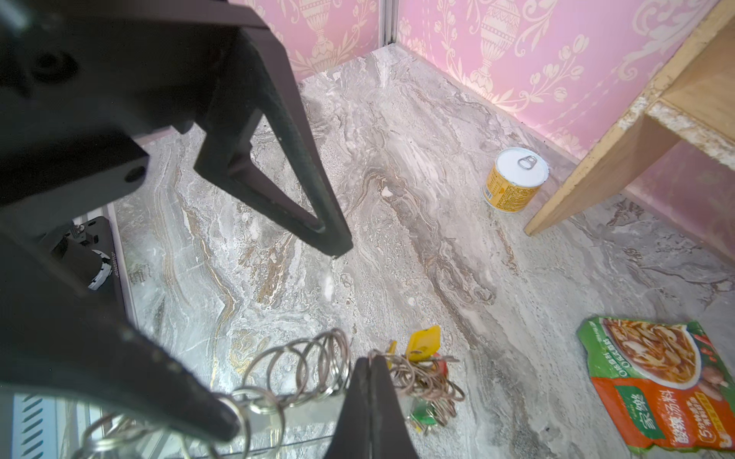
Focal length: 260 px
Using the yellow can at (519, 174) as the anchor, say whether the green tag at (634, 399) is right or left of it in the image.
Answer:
right
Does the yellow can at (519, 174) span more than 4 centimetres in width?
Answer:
Yes
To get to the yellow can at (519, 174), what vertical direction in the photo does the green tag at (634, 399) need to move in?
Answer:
up
